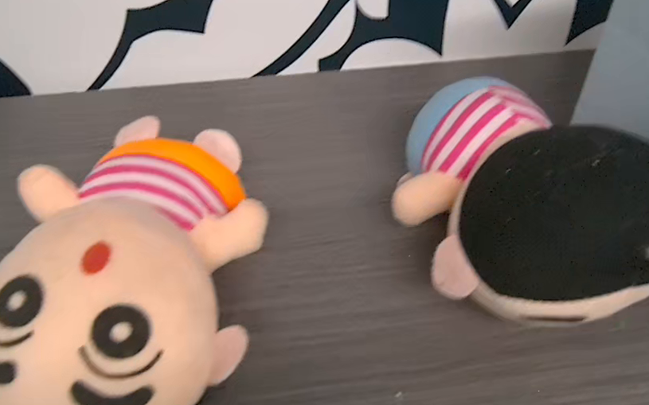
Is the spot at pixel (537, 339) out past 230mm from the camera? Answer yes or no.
yes
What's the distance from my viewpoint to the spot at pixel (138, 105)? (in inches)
18.5
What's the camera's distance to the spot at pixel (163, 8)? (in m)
0.467
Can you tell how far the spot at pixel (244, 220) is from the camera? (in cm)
28.9
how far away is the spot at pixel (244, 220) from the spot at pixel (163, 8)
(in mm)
260
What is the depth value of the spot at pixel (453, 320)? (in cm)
30.7
